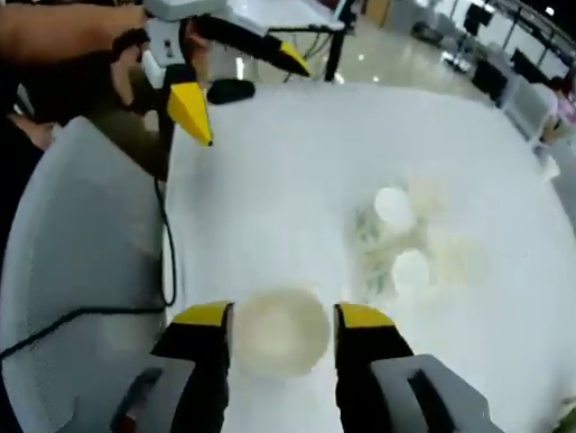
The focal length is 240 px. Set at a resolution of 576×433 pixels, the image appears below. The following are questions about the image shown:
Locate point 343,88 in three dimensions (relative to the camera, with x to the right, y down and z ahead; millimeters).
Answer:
(131, -294, 483)

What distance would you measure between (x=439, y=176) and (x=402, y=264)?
0.900 ft

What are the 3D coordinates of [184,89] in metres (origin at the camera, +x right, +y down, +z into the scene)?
(-0.070, -0.086, 0.134)

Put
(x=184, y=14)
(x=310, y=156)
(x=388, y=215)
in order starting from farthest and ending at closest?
(x=310, y=156) > (x=388, y=215) > (x=184, y=14)

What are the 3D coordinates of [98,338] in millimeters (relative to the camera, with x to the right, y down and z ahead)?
(-187, 127, 157)

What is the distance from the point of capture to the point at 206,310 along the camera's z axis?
3.89 inches

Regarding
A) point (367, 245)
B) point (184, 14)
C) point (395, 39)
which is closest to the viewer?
point (184, 14)

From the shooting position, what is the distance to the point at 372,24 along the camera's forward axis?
10.999 ft

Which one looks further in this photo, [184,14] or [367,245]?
[367,245]

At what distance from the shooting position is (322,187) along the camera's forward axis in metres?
0.33

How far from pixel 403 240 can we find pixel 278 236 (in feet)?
0.48

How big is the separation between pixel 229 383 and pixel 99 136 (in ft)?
1.03

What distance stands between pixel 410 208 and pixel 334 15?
1.243 feet

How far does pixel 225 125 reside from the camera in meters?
0.38

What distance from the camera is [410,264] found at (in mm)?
200

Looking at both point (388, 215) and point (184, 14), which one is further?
point (388, 215)

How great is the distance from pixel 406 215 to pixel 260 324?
175 mm

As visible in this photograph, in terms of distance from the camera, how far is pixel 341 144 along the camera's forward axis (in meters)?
0.38

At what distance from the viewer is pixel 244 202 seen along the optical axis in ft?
1.02

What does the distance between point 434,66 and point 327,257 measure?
4222mm

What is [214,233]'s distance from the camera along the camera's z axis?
28.5 cm

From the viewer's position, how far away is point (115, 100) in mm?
672
